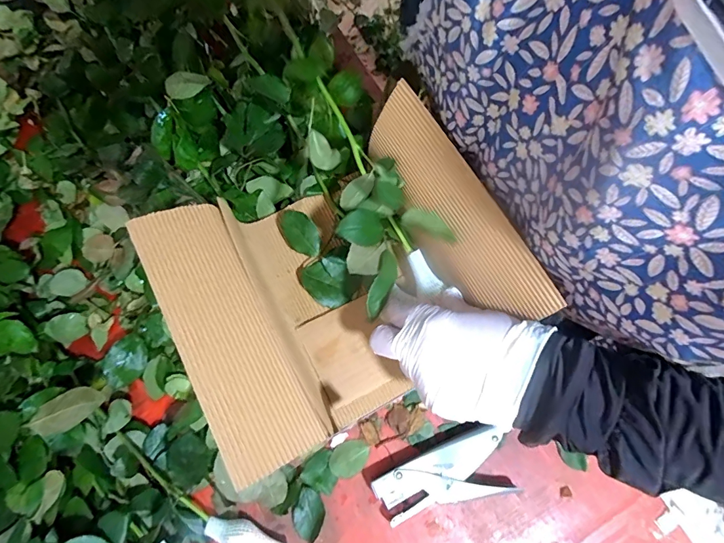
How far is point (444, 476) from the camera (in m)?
0.430
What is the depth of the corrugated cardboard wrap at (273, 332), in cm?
35.0
